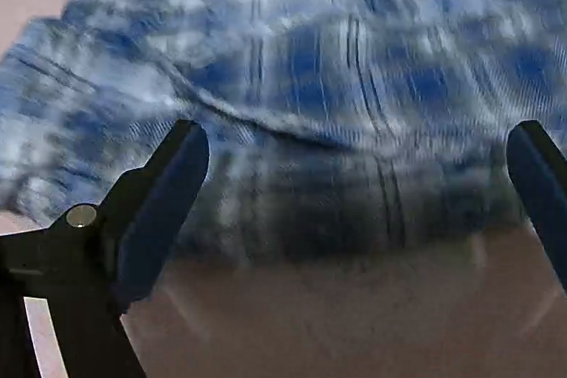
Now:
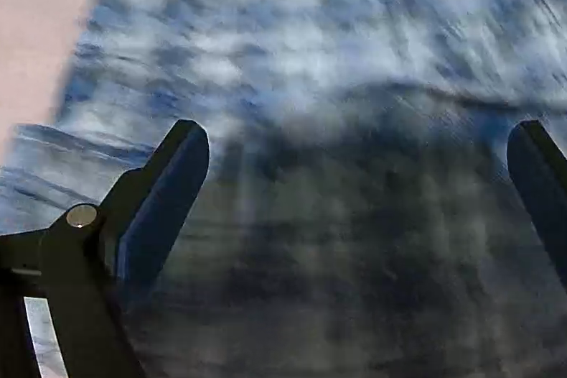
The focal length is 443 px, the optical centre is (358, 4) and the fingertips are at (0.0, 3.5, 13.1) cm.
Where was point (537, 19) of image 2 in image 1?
out of view
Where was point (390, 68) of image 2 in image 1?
out of view
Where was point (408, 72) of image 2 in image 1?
[339, 0]
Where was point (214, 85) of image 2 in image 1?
[183, 11]
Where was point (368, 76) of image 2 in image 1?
[306, 2]
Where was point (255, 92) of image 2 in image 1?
[214, 14]
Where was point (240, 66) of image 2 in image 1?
out of view
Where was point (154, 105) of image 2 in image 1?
[134, 26]
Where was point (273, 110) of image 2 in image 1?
[228, 25]
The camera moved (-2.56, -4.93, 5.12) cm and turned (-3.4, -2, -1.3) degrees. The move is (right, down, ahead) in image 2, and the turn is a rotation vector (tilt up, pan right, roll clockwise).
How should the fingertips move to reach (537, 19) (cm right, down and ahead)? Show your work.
In image 1: out of view, so can't triangulate
Estimated depth ~ 23.5 cm
Right of the camera ~ 10.1 cm
Down from the camera ~ 0.8 cm
From the fingertips = (right, down, depth) - fingertips = (10.1, 0.8, 23.5) - (0.0, 3.5, 13.1) = (10.1, -2.7, 10.4) cm
Would closing now pinch that exact spot? no
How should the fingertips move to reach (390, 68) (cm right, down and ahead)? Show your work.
In image 1: out of view, so can't triangulate
Estimated depth ~ 19.7 cm
Right of the camera = (x - centre x) * depth / focal length = (390 - 358) * 19.7 / 443 = 1.4 cm
Down from the camera = (y - centre y) * depth / focal length = (68 - 4) * 19.7 / 443 = 2.8 cm
From the fingertips = (right, down, depth) - fingertips = (1.4, 2.8, 19.7) - (0.0, 3.5, 13.1) = (1.4, -0.7, 6.6) cm
Would closing now pinch that exact spot? no
